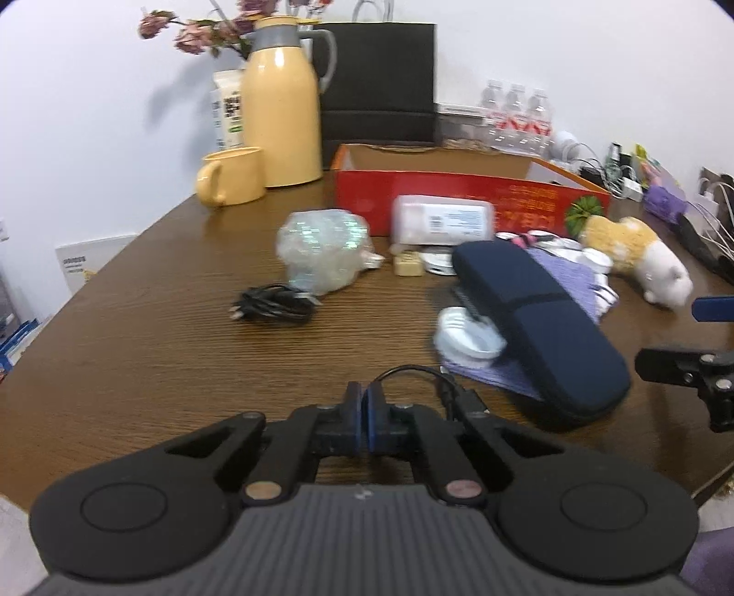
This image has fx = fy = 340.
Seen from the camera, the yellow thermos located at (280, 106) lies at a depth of 47.0 centimetres.
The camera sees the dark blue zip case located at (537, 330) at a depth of 16.0 centimetres.
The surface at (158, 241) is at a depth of 37.0 centimetres.
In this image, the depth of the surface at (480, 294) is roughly 18.9 centimetres.
